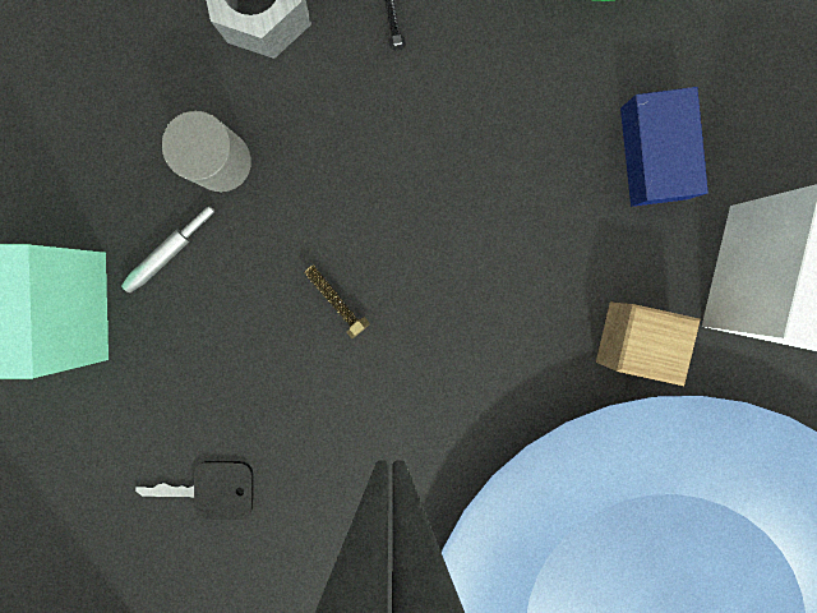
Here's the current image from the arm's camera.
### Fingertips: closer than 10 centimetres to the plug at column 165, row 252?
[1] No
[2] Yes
1

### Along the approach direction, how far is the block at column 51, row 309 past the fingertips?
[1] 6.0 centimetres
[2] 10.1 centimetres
2

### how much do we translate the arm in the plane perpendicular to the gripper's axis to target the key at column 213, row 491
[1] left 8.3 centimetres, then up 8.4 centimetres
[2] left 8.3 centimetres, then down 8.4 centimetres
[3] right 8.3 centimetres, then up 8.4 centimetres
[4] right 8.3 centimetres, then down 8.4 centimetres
2

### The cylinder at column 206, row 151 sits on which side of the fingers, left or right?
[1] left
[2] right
1

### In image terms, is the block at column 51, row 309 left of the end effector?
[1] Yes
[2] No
1

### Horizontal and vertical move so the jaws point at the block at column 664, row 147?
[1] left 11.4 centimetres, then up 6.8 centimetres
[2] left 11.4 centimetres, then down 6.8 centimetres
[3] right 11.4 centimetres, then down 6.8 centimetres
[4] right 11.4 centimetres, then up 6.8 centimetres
4

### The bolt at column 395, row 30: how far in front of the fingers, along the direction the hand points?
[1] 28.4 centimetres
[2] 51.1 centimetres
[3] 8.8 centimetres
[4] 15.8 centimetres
4

